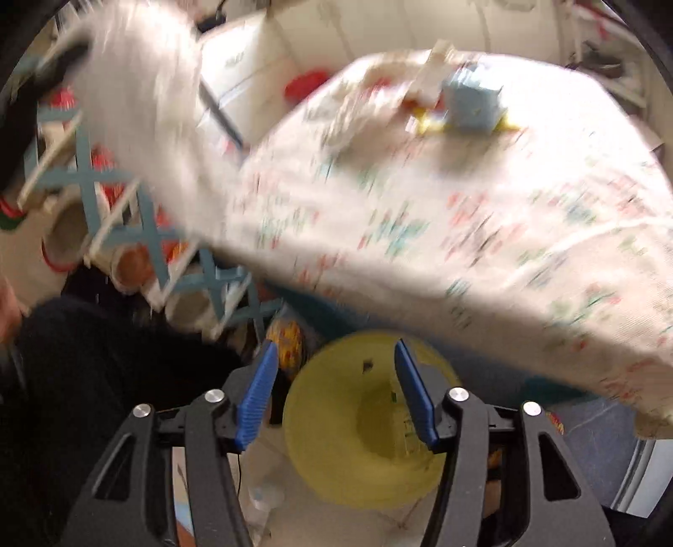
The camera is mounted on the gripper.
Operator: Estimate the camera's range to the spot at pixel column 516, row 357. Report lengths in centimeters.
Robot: 10.1 centimeters
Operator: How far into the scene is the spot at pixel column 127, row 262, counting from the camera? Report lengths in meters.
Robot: 0.406 meters
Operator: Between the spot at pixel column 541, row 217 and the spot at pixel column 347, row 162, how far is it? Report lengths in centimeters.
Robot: 15.8 centimeters
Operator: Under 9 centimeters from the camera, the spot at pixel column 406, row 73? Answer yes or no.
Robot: no
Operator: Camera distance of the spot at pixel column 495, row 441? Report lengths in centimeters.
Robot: 6.0 centimeters
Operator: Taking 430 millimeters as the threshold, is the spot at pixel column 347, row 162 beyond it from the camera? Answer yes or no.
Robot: no
